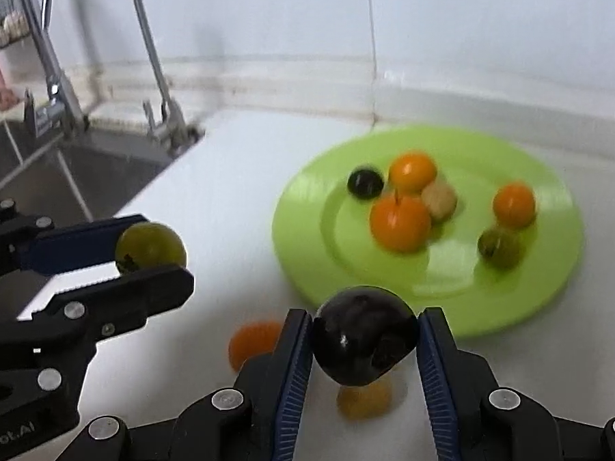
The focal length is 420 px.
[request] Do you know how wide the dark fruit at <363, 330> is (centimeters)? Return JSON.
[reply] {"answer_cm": 2.8}
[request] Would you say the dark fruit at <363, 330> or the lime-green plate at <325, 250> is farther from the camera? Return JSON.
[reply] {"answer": "lime-green plate"}
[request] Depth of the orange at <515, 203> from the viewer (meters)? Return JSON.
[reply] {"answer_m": 0.277}
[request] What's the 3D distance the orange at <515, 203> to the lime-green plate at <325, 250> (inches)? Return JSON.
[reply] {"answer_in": 5.3}
